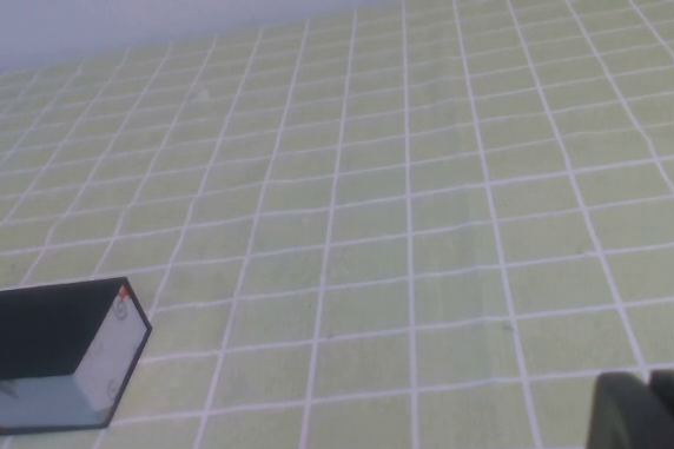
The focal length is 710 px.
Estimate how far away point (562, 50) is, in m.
0.542
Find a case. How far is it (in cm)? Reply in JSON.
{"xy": [71, 355], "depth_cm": 32.1}
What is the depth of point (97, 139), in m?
0.582
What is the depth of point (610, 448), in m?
0.106
